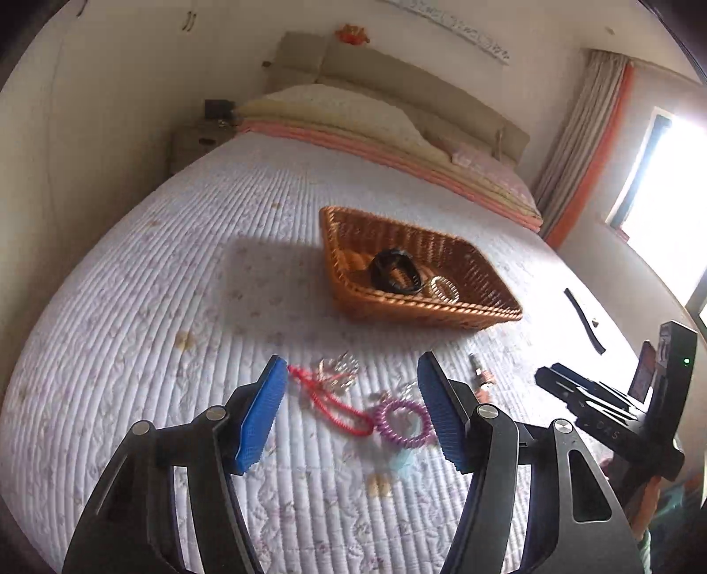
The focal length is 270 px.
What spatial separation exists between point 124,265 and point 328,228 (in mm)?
262

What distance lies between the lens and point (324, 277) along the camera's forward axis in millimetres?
351

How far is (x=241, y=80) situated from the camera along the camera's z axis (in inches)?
51.60

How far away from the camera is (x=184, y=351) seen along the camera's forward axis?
8.04 inches

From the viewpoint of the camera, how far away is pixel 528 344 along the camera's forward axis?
40.2cm

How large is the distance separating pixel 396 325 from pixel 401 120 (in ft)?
3.81

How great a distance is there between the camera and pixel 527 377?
0.33 metres

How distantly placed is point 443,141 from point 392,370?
4.525 ft

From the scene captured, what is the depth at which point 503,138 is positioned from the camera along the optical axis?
5.170 feet

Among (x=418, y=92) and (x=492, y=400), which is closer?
(x=492, y=400)

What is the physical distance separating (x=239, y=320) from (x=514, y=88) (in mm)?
2425

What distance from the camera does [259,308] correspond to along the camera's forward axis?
0.27 metres

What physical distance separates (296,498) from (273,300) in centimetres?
20.3

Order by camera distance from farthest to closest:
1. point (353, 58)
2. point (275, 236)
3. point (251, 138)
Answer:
1. point (353, 58)
2. point (251, 138)
3. point (275, 236)

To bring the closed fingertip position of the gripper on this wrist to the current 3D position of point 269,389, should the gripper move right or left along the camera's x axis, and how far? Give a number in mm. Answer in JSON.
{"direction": "left", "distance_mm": 31}

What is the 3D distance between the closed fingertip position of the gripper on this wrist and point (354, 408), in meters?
0.11

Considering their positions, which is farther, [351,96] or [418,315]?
[351,96]

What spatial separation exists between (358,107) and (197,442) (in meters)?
1.29

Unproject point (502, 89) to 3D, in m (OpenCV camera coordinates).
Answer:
(1.144, -1.555, 1.420)

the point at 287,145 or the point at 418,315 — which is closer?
the point at 418,315

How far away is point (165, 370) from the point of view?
0.18 metres

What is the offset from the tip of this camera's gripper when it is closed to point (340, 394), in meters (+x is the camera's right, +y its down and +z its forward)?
(-0.011, 0.058, 0.102)

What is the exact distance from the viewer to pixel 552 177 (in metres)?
1.75

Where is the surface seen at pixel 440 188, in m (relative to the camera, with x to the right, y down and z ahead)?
(0.408, -0.482, 1.164)

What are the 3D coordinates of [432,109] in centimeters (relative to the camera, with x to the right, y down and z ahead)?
(51.8, -119.6, 144.2)

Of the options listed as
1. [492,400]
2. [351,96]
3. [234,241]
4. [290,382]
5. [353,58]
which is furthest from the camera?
[353,58]

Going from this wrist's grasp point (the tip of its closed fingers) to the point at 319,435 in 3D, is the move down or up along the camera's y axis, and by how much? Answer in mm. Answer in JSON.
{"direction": "down", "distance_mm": 81}
